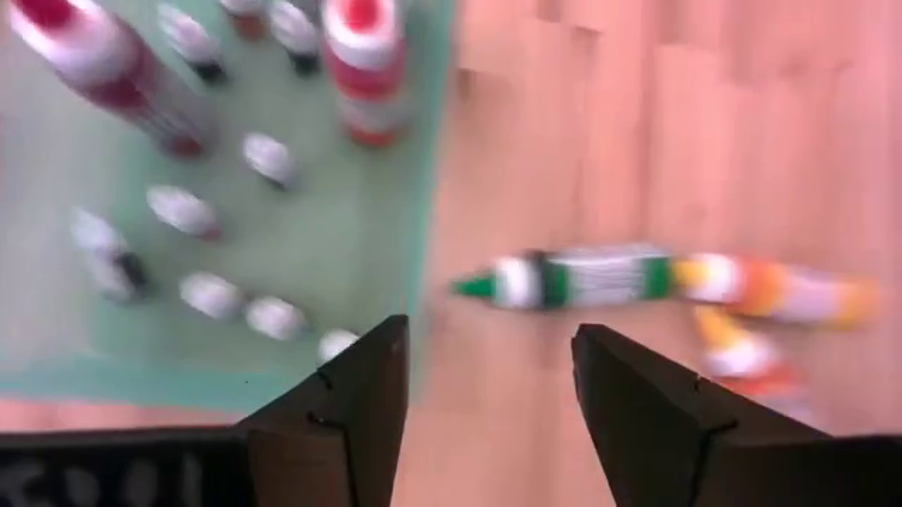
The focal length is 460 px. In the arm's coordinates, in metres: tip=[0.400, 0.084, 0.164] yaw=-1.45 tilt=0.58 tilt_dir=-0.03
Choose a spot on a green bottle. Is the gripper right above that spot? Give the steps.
Green bottle: pixel (585, 278)
Where the gripper would land: (448, 351)
Error right in the picture ≈ 0.069 m
Error up in the picture ≈ 0.037 m
Picture right, in the arm's axes = (cos(yaw), sin(yaw)) = (cos(-1.45), sin(-1.45)) = (0.121, -0.993)
Picture up, in the arm's axes = (-sin(yaw), cos(yaw)) = (0.993, 0.121)
Move = error right × picture right + error up × picture up = 0.069 × (0.121, -0.993) + 0.037 × (0.993, 0.121) = (0.045, -0.064) m
New position = tip + move = (0.400, 0.084) + (0.045, -0.064) = (0.445, 0.020) m
Length of the move = √(0.045² + (-0.064)²) = 0.078 m
Lined up (within 0.02 m)? 0.078 ≥ 0.02, so no
